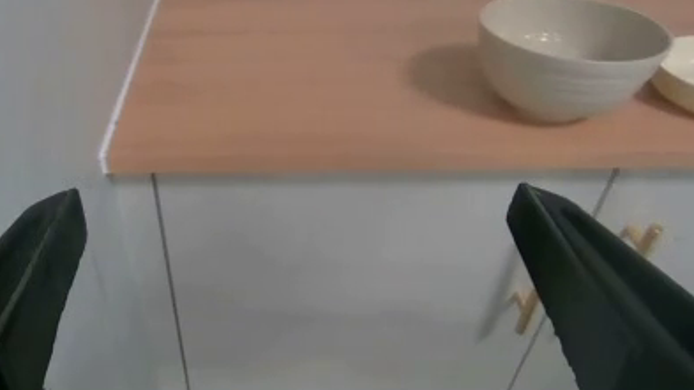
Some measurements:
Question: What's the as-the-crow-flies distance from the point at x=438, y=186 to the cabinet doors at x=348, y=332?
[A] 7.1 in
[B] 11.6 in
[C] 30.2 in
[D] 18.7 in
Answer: [A]

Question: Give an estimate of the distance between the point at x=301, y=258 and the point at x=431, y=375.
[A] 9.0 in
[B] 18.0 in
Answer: [A]

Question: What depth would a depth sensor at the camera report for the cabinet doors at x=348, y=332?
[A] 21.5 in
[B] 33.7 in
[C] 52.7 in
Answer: [A]

